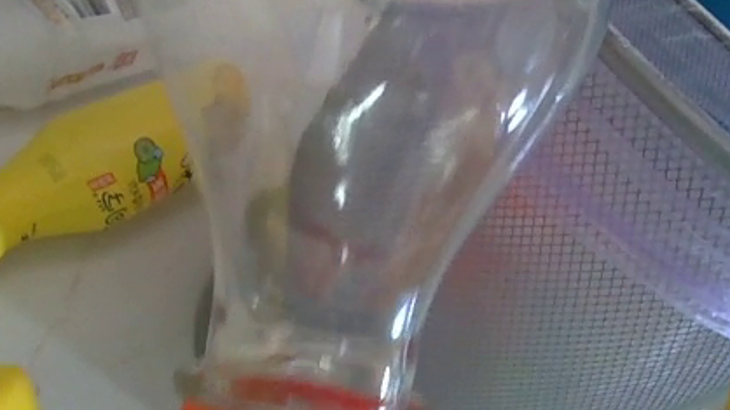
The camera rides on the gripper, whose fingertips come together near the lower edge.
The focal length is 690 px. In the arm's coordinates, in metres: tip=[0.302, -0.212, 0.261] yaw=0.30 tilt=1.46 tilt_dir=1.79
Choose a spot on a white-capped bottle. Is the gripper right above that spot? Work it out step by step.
White-capped bottle: at (21, 53)
Spot straight below the gripper: below the picture
Gap right in the picture ~ -0.113 m
Gap up in the picture ~ 0.279 m
Picture right, in the arm's axes = (cos(yaw), sin(yaw)) = (cos(0.30), sin(0.30)) = (0.955, 0.296)
Picture up, in the arm's axes = (-sin(yaw), cos(yaw)) = (-0.296, 0.955)
Move = gap right * picture right + gap up * picture up = -0.113 * (0.955, 0.296) + 0.279 * (-0.296, 0.955) = (-0.190, 0.233) m
Target = tip + move = (0.302, -0.212) + (-0.190, 0.233) = (0.112, 0.021) m
Distance to move = sqrt((-0.190)**2 + 0.233**2) = 0.301 m
Lined up (within 0.02 m)? 0.301 >= 0.02, so no
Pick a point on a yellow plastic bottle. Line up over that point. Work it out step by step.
Yellow plastic bottle: at (110, 157)
Spot straight below the gripper: below the picture
Gap right in the picture ~ -0.045 m
Gap up in the picture ~ 0.236 m
Picture right, in the arm's axes = (cos(yaw), sin(yaw)) = (cos(0.30), sin(0.30)) = (0.955, 0.296)
Picture up, in the arm's axes = (-sin(yaw), cos(yaw)) = (-0.296, 0.955)
Move = gap right * picture right + gap up * picture up = -0.045 * (0.955, 0.296) + 0.236 * (-0.296, 0.955) = (-0.113, 0.212) m
Target = tip + move = (0.302, -0.212) + (-0.113, 0.212) = (0.189, 0.000) m
Distance to move = sqrt((-0.113)**2 + 0.212**2) = 0.240 m
Lined up before the move (within 0.02 m)? 0.240 >= 0.02, so no
